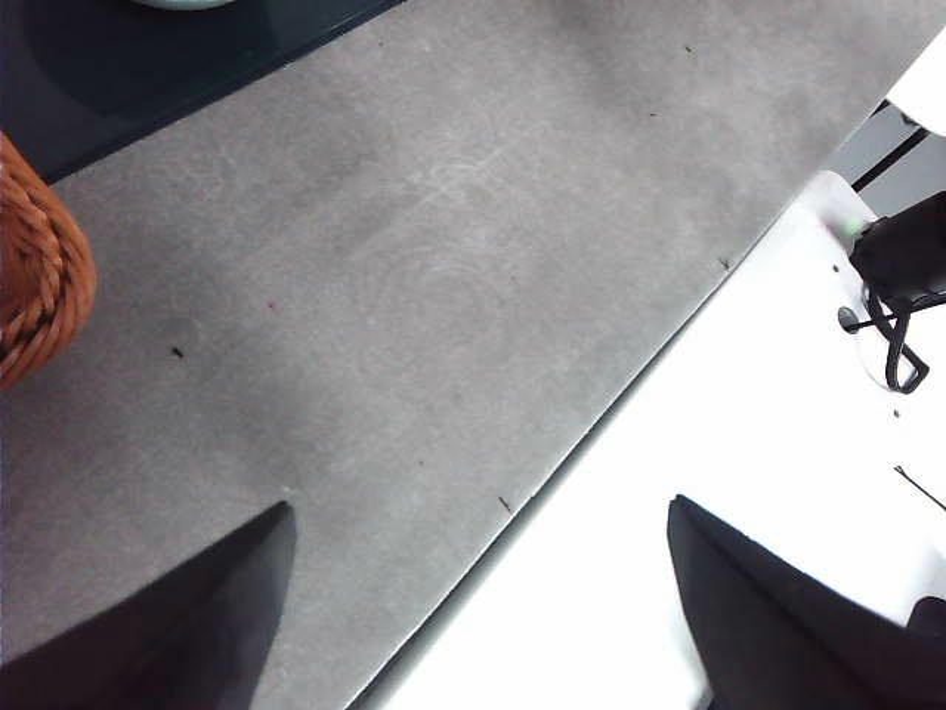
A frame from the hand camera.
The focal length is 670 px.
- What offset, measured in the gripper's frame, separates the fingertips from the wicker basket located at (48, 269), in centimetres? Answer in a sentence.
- The end effector reaches the wicker basket with its fingertips after moving 13.5 cm to the left, 2.3 cm up and 9.8 cm forward.
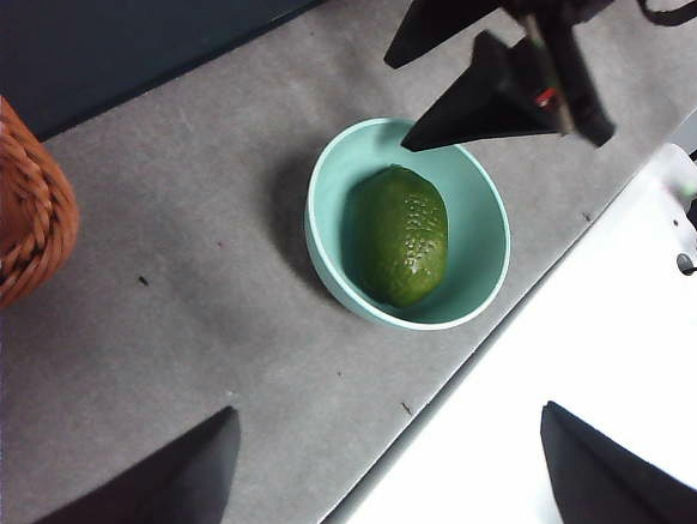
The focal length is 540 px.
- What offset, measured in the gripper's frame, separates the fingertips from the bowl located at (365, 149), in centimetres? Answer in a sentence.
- The end effector reaches the bowl with its fingertips after moving 1.6 cm to the left, 3.6 cm up and 22.1 cm forward.
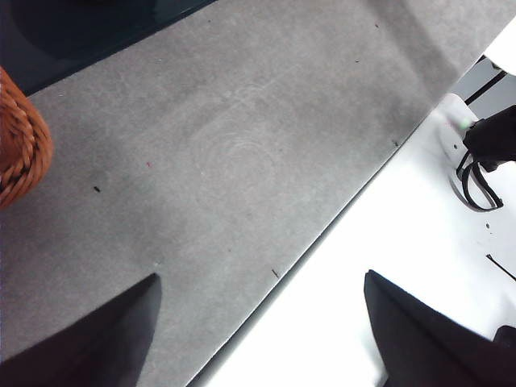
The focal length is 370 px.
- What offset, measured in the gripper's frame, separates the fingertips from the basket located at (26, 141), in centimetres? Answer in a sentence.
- The end effector reaches the basket with its fingertips after moving 13.4 cm to the left, 2.6 cm up and 9.8 cm forward.
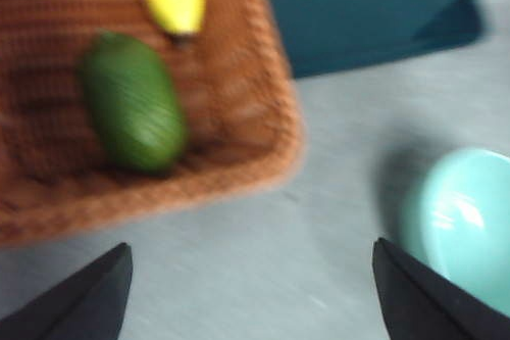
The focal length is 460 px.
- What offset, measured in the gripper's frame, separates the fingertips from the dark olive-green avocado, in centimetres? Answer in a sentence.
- The end effector reaches the dark olive-green avocado with its fingertips after moving 6.6 cm to the left, 0.0 cm up and 13.7 cm forward.
